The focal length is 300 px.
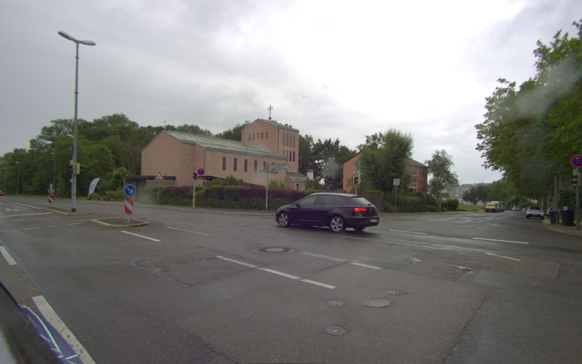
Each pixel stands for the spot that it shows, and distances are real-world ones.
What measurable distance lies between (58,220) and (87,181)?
4914cm

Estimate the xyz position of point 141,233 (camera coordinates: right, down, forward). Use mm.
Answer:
(-5034, 1755, 10484)

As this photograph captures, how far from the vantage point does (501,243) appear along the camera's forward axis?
364 inches

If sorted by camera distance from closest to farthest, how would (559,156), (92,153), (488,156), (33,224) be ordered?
(33,224) < (559,156) < (488,156) < (92,153)

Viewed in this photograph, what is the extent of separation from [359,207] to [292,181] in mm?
53856

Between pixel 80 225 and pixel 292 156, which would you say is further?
pixel 292 156

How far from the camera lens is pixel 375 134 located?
3988cm

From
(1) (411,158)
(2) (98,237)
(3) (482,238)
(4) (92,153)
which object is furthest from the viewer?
(4) (92,153)

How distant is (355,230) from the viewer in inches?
407

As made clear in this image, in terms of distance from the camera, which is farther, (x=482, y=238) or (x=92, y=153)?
(x=92, y=153)

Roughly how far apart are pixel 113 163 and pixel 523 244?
69.4 metres

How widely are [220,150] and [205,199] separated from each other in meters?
28.1

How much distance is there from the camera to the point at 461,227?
51.2ft

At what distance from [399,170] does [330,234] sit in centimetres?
2243

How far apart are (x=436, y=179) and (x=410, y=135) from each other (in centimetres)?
2141

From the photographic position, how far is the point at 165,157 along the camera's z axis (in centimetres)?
5364

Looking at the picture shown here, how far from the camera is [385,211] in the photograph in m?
10.2

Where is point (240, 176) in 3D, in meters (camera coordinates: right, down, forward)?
(-8.61, -0.87, 56.16)

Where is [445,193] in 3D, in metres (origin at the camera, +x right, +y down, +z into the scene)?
(27.96, 2.14, 53.34)

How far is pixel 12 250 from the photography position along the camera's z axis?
25.9 feet

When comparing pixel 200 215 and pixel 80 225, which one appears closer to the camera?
pixel 80 225

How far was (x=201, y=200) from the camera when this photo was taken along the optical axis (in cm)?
2663

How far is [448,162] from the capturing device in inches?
1929
